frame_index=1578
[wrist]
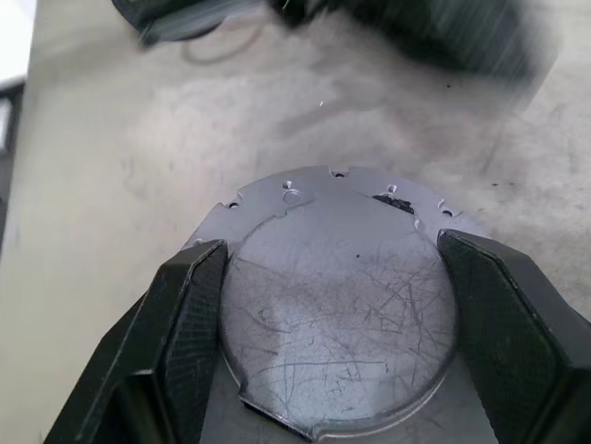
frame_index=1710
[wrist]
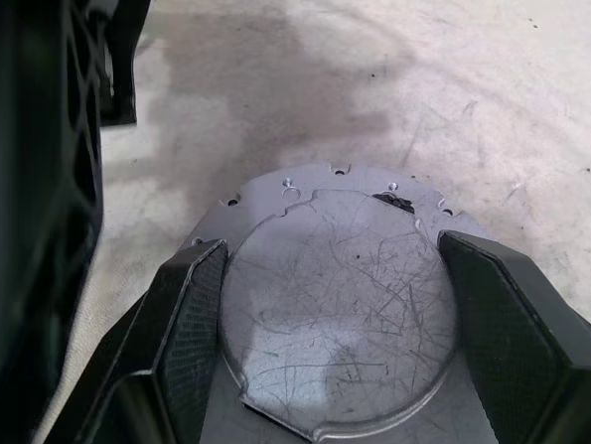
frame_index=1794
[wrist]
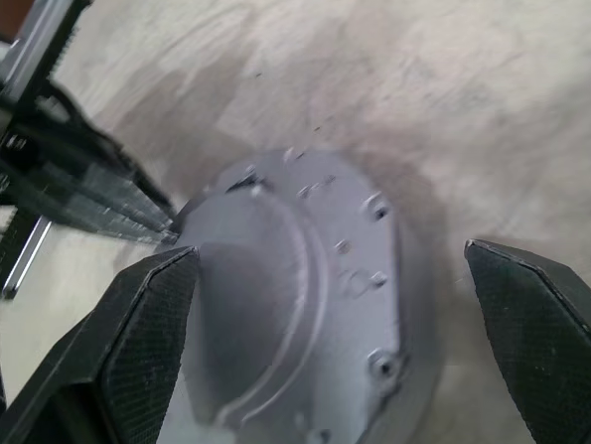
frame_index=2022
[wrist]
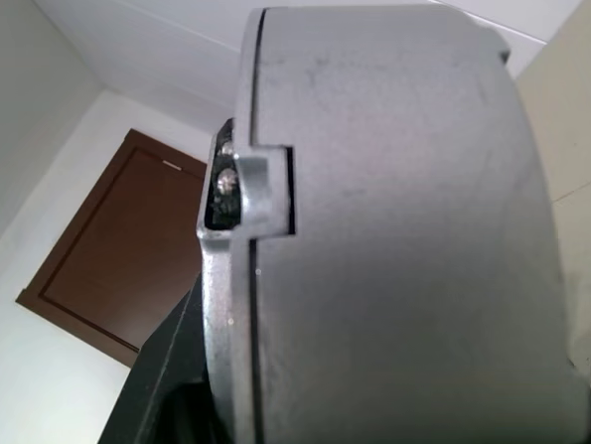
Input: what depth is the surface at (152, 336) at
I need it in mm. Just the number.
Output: 73
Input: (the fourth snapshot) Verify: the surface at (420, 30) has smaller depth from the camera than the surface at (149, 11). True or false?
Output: true
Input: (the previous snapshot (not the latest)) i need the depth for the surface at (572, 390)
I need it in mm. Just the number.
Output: 61
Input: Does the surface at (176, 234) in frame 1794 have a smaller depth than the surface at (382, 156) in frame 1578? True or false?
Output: true
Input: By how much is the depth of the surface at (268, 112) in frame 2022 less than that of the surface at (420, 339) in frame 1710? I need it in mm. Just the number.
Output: 26
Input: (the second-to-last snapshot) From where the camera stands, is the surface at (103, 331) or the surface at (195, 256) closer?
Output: surface at (103, 331)
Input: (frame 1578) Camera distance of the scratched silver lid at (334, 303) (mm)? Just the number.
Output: 94
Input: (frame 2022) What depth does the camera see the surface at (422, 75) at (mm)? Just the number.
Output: 63
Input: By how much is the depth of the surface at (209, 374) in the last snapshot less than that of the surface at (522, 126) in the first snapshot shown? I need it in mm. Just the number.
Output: 88
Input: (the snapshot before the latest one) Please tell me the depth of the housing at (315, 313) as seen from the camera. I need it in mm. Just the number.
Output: 84
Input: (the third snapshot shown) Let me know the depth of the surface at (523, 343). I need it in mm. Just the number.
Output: 73
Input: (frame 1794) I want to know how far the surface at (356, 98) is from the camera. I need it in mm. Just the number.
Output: 153
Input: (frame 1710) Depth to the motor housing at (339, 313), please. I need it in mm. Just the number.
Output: 91
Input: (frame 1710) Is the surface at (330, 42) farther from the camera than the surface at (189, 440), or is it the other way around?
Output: surface at (330, 42)
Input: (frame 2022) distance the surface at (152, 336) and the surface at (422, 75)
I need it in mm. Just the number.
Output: 66
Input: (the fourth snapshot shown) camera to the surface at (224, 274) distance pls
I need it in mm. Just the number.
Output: 62
